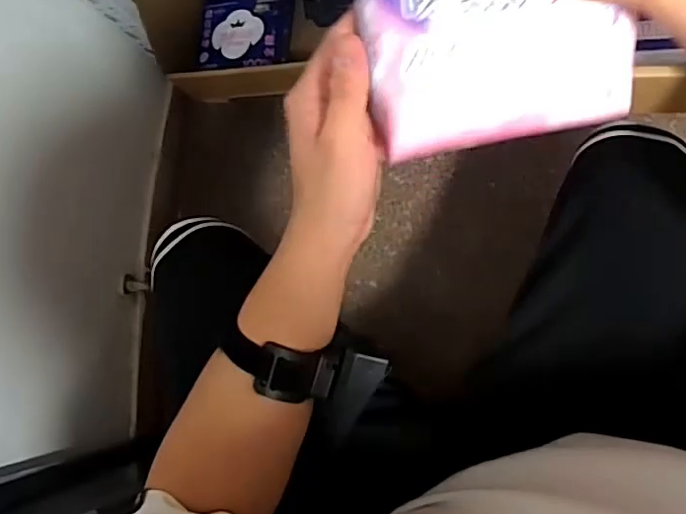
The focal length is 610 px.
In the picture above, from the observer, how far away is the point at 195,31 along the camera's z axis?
919mm

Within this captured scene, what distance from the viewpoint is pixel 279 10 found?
879 mm

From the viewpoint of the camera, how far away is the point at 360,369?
15.48 inches

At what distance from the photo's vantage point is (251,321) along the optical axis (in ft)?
1.255

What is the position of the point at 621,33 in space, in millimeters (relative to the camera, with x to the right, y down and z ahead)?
(158, -130, 309)

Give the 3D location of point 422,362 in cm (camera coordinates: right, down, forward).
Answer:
(11.7, 16.2, 91.8)

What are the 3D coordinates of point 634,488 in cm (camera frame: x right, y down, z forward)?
(16.7, 14.7, 32.1)

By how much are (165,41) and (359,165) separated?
2.105 ft

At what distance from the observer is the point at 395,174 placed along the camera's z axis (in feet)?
3.339

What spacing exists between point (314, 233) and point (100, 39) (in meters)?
0.639

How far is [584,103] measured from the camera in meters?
0.330

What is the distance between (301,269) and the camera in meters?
0.365

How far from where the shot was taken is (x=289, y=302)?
37.6 cm

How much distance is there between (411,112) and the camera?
332 millimetres
